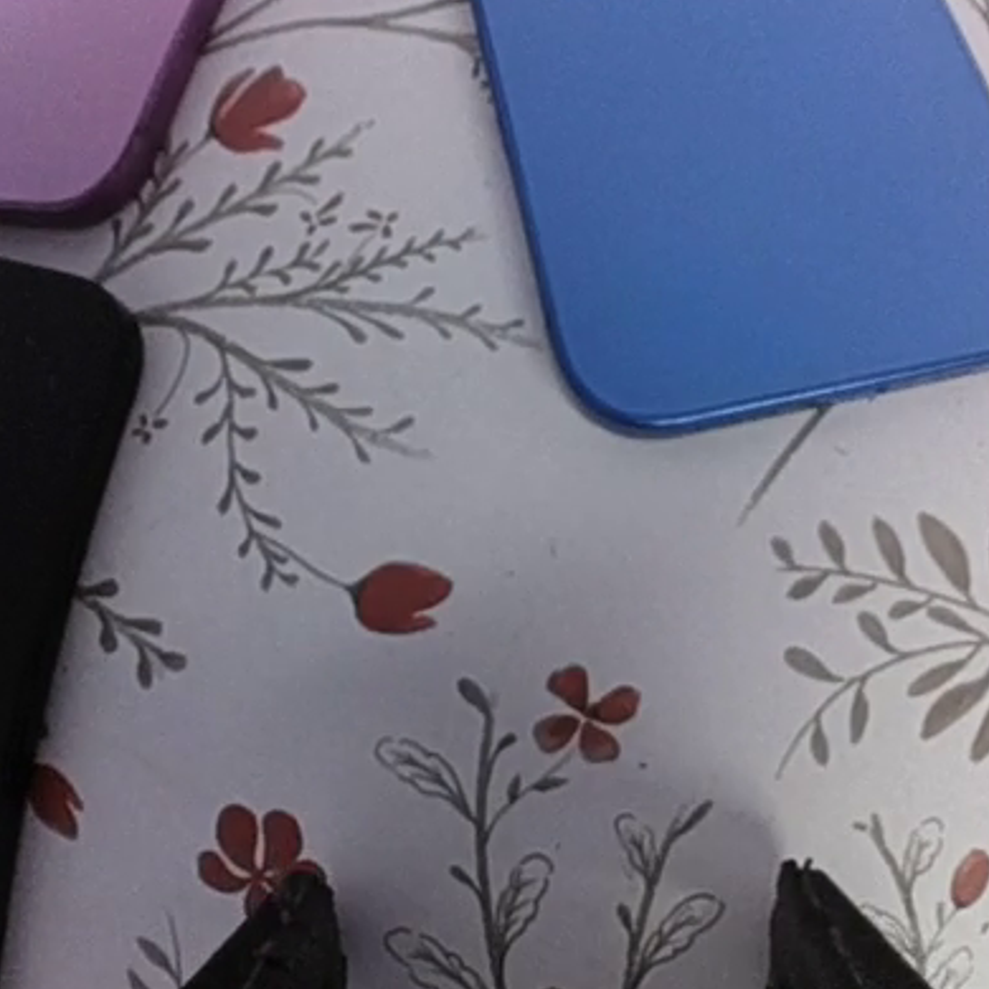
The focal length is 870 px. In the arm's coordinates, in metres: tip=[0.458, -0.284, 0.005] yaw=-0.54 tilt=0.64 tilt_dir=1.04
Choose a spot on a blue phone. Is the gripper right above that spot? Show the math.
Blue phone: pixel (782, 211)
Where the gripper would land: (555, 909)
Gap right in the image: about 0.029 m
Gap up in the image: about 0.085 m
Image right, in the arm's axes = (cos(yaw), sin(yaw)) = (cos(-0.54), sin(-0.54)) = (0.858, -0.514)
Image up, in the arm's axes = (-sin(yaw), cos(yaw)) = (0.514, 0.858)
Move = gap right * image right + gap up * image up = 0.029 * (0.858, -0.514) + 0.085 * (0.514, 0.858) = (0.069, 0.058) m
Target = tip + move = (0.458, -0.284) + (0.069, 0.058) = (0.527, -0.226) m
Distance to move = sqrt(0.069^2 + 0.058^2) = 0.090 m
Lined up (within 0.02 m)? 0.090 >= 0.02, so no
